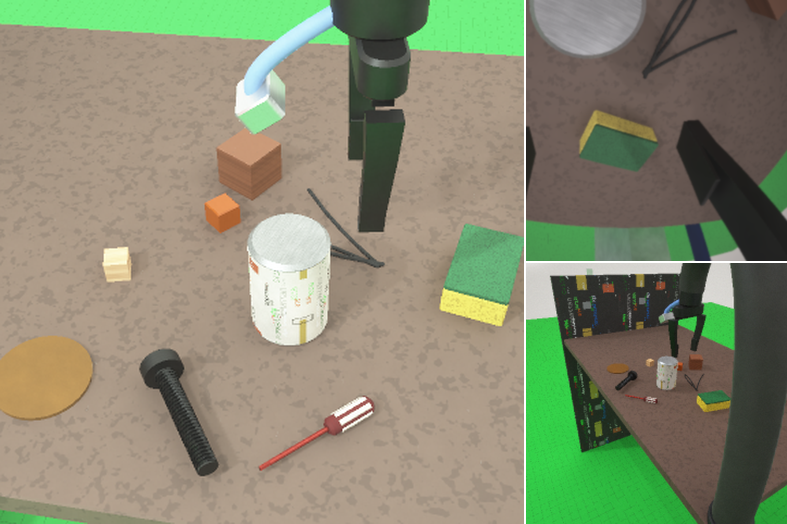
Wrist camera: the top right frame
measured distance the can at (587,3) to the sponge at (617,142): 0.194 m
the can at (587,3) range from camera: 0.104 m
the sponge at (617,142) distance to camera: 0.276 m
farther one between the spot at pixel (540,53) and the spot at pixel (670,162): the spot at pixel (670,162)
the spot at pixel (723,202) camera depth: 0.097 m
closer one (the spot at pixel (694,80), the spot at pixel (674,14)): the spot at pixel (674,14)
the spot at pixel (609,180) distance from lens: 0.383 m
